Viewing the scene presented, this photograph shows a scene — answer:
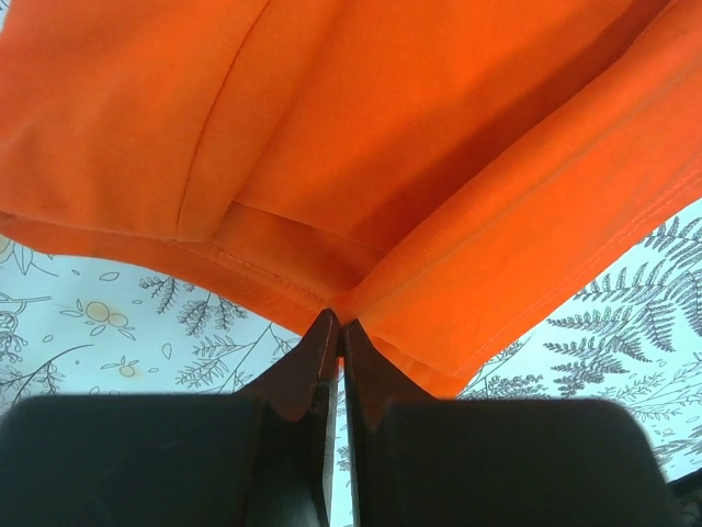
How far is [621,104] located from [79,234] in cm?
21.2

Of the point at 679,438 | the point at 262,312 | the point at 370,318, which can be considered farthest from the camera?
the point at 679,438

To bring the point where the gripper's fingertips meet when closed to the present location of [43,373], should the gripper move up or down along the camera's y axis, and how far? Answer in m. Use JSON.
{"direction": "down", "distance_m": 0.040}

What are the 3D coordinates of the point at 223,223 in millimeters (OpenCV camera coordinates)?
(-49, -18, 175)

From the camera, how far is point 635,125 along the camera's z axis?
0.510 ft

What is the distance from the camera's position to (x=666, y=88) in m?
0.149

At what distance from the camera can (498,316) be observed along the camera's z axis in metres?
0.190

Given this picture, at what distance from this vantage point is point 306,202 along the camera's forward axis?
0.170 m

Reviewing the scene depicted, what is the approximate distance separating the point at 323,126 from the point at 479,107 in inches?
2.28

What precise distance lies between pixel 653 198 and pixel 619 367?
0.387 feet

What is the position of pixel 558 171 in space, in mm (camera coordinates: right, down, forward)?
(81, -36, 161)

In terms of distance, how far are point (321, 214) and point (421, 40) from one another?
2.82 inches

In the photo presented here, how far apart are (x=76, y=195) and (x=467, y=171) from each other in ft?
0.472

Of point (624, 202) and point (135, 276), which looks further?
point (135, 276)

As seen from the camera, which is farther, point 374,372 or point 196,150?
point 196,150

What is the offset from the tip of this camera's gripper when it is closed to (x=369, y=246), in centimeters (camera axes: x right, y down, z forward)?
(1.2, -2.7, 3.0)

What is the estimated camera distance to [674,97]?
15.1cm

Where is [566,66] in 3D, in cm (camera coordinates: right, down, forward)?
(7.9, -7.1, 15.0)

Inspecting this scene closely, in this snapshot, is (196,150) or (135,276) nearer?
(196,150)

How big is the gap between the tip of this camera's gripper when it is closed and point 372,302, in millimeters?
16

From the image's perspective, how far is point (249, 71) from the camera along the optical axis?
0.140m

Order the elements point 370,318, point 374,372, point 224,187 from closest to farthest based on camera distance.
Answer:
point 374,372 < point 224,187 < point 370,318

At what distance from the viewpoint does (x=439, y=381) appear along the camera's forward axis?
0.675 feet

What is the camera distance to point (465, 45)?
0.145 meters

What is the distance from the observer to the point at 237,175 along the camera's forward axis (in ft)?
0.511

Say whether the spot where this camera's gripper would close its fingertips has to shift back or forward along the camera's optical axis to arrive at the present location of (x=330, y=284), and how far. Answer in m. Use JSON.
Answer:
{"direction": "forward", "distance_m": 0.033}

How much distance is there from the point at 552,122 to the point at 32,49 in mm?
180
